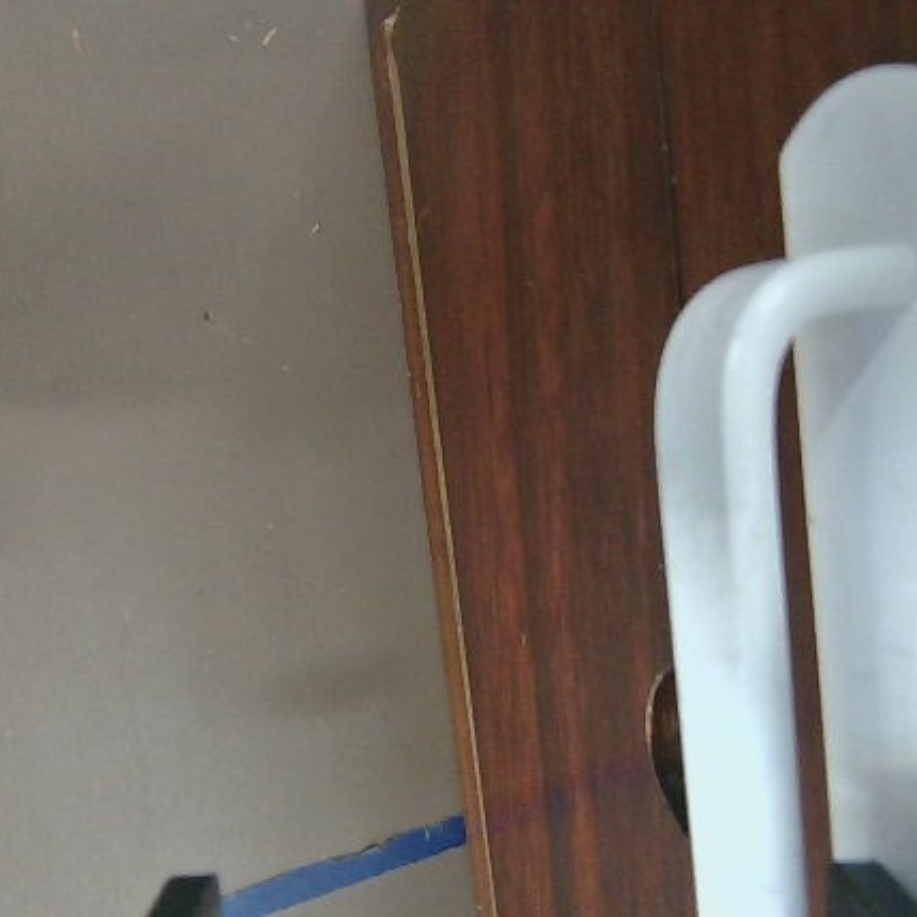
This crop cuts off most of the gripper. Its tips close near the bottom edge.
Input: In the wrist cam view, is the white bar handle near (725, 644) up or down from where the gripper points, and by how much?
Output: up 4.8 cm
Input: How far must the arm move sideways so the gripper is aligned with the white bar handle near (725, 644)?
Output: right 2.0 cm
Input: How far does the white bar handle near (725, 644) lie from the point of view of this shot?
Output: about 11.4 cm
